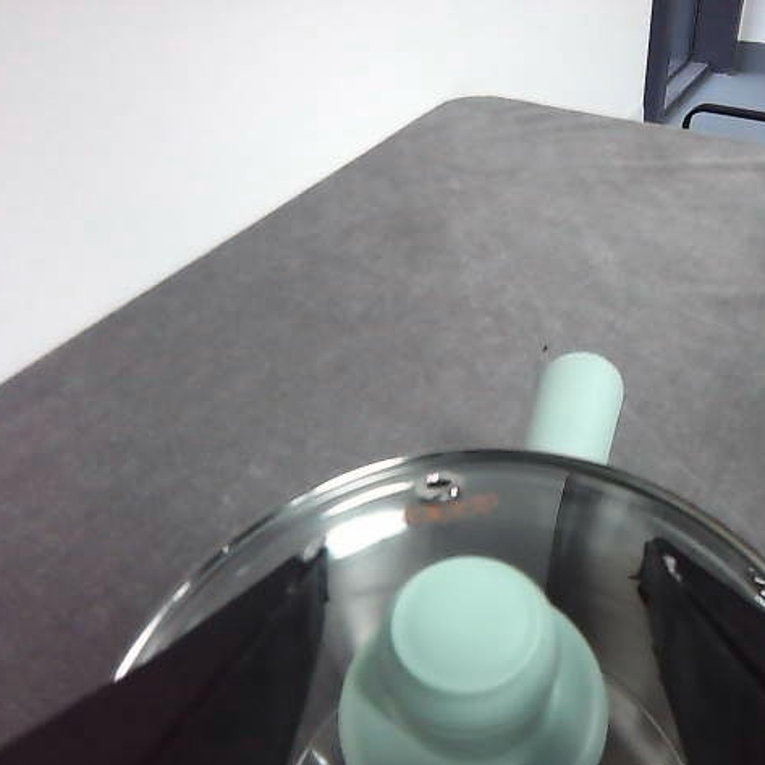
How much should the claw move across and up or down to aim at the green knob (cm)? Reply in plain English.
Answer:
0.3 centimeters to the left and 1.3 centimeters down in the gripper's frame.
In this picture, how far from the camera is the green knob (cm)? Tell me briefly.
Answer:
I'd say 12.3 centimeters.
